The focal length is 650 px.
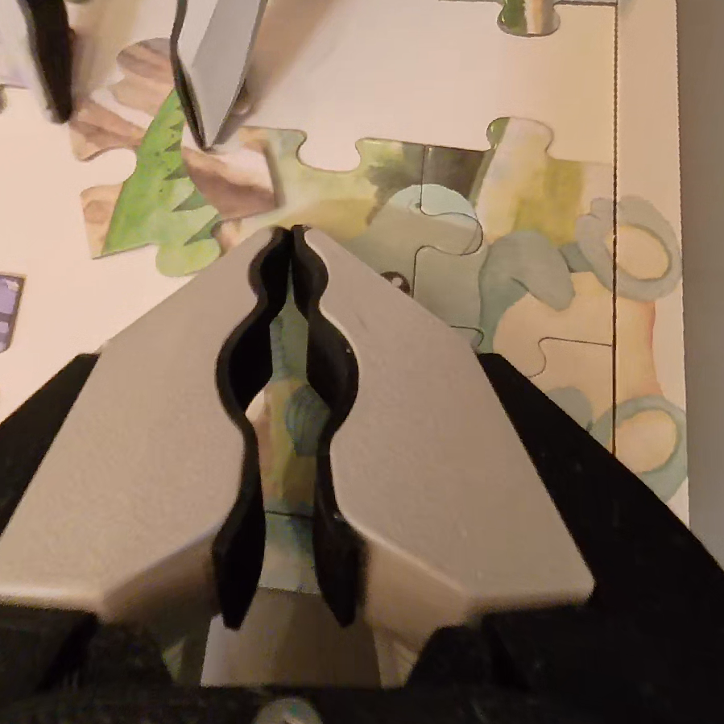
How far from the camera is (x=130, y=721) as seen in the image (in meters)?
0.05

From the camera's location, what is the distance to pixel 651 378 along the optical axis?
0.518 ft

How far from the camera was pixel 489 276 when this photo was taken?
0.16 metres

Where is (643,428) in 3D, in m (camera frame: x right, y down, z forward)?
(0.062, 0.014, 0.156)

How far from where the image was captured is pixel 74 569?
0.07m

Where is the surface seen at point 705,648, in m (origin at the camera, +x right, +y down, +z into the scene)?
(0.031, 0.026, 0.067)

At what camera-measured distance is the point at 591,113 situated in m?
0.17

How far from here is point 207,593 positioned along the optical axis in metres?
0.07

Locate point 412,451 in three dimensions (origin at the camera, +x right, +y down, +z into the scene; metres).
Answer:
(0.006, 0.010, 0.083)

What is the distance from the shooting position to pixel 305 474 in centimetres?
14.7

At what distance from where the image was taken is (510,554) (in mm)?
73

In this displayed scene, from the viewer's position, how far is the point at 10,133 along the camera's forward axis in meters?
0.15
